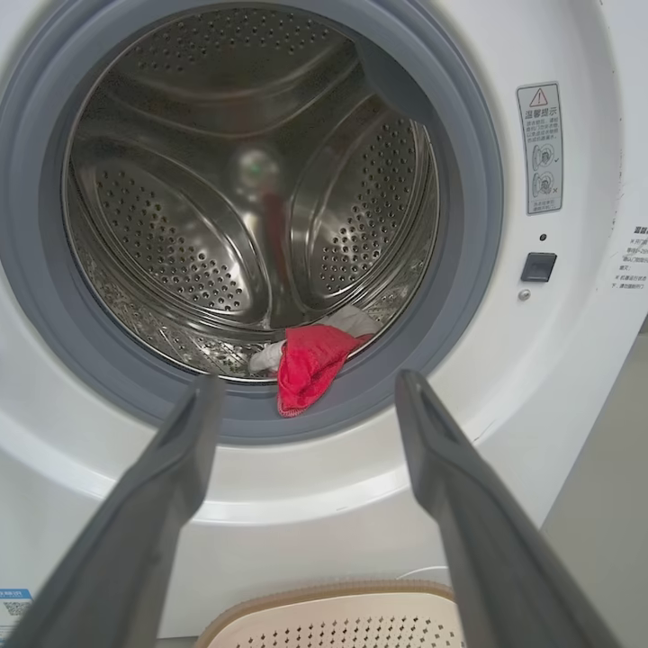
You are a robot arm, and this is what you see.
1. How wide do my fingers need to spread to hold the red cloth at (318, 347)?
5.3 cm
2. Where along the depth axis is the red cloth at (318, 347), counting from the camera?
42.4 cm
